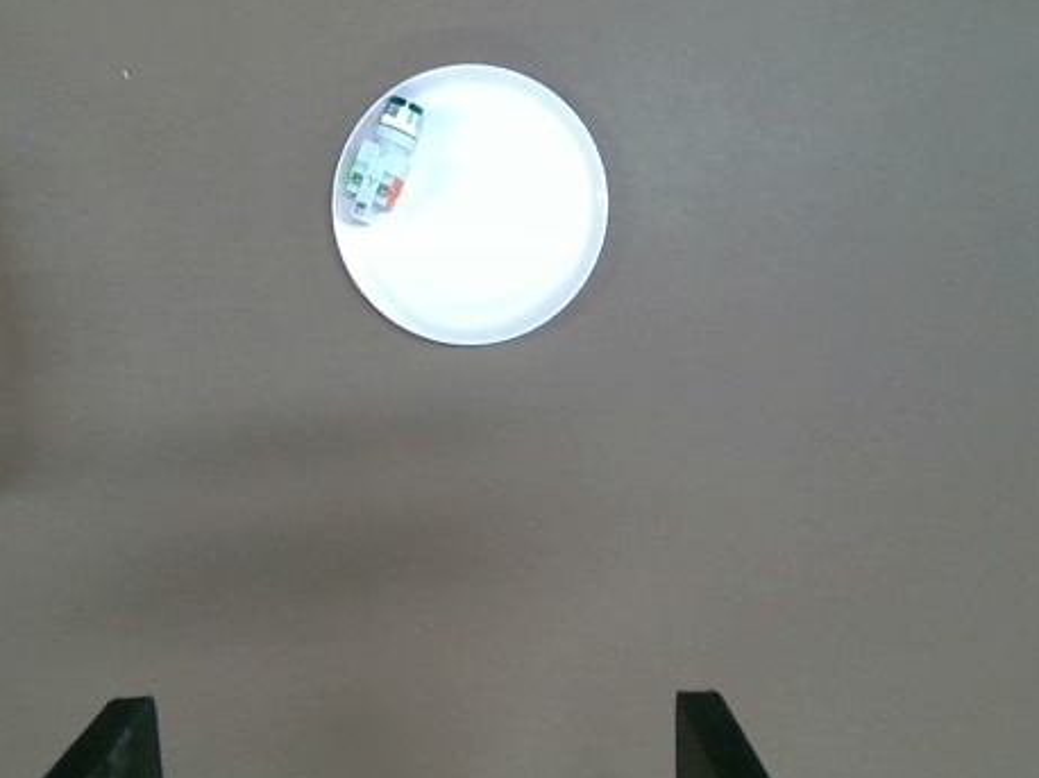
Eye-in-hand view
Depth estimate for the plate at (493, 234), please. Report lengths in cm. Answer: 60 cm
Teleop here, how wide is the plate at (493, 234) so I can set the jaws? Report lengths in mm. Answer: 184 mm
